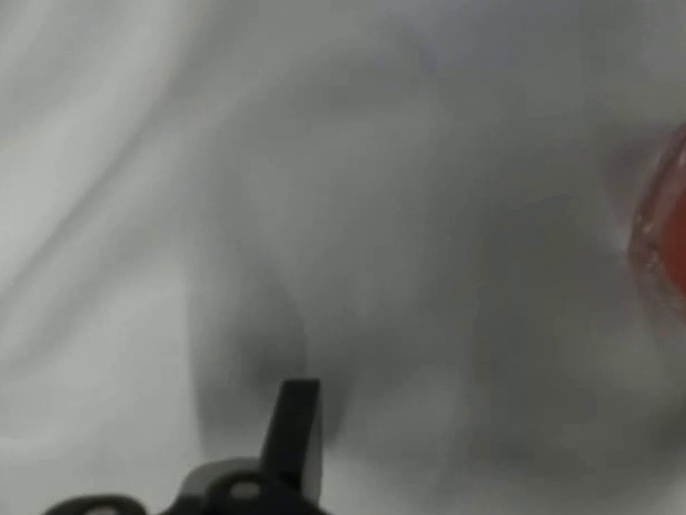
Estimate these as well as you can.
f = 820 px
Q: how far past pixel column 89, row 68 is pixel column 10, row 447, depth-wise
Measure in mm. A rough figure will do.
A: about 24 mm
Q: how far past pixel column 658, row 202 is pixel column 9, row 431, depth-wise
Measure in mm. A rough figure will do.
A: about 33 mm
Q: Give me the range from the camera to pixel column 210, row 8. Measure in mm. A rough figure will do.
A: about 143 mm
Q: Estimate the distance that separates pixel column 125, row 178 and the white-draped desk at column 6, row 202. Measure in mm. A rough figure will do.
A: about 24 mm
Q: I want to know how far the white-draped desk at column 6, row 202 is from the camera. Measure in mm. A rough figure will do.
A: about 157 mm
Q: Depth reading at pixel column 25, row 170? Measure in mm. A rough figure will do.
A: about 155 mm
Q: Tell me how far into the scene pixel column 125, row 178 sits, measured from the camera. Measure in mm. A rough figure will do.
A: about 154 mm
